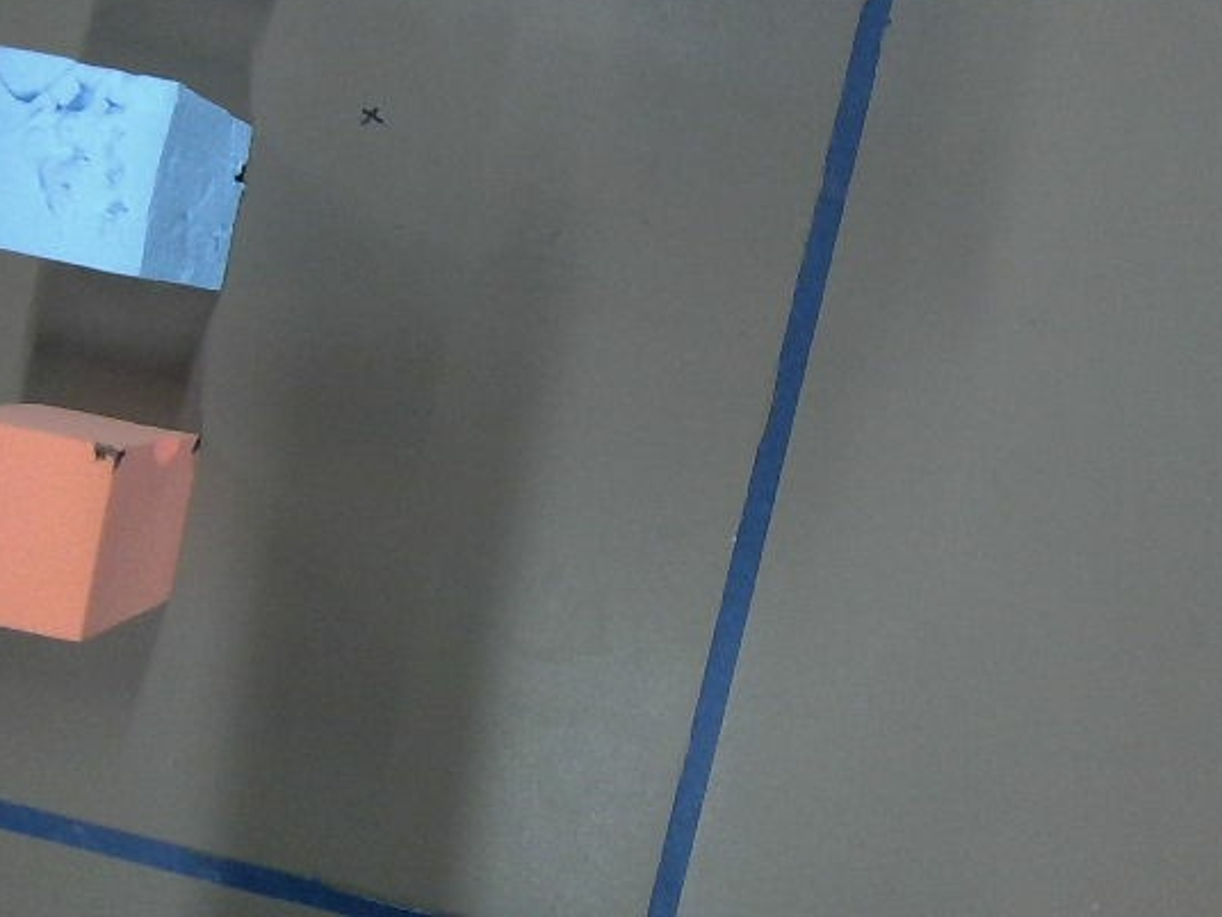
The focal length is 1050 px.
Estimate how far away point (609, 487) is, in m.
0.372
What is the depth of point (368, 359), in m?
0.373
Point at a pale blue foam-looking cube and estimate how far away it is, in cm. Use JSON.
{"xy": [101, 167], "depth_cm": 31.6}
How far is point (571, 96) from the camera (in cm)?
37.2
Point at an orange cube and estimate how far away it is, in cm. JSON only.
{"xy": [39, 518], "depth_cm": 31.2}
